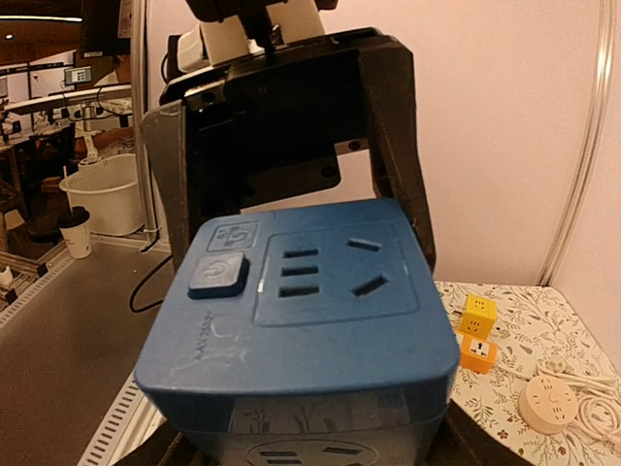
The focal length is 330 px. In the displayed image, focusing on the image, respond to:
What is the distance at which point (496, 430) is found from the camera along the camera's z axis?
36.0cm

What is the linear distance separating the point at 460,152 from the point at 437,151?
0.171 ft

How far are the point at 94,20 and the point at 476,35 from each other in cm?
85.9

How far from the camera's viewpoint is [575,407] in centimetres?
34.2

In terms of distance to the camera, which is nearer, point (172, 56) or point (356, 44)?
point (356, 44)

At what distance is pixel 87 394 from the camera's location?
0.365m

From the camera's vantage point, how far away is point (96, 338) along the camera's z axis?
468 mm

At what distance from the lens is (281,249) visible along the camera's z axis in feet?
0.249

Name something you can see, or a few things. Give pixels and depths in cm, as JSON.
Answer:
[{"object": "round white plug", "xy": [548, 402], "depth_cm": 36.2}]

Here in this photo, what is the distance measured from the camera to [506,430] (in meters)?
0.358

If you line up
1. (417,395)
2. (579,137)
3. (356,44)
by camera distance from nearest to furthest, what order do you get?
(417,395), (356,44), (579,137)

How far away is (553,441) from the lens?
12.80 inches

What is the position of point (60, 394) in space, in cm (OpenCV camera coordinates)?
(-37.3, 24.2, 35.1)

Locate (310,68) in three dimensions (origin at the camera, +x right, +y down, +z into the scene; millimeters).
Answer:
(-1, -60, 112)

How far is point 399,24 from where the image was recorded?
1.730 feet

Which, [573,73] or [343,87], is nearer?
[343,87]

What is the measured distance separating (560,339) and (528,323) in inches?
3.20

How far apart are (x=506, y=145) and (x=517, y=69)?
6.53 inches
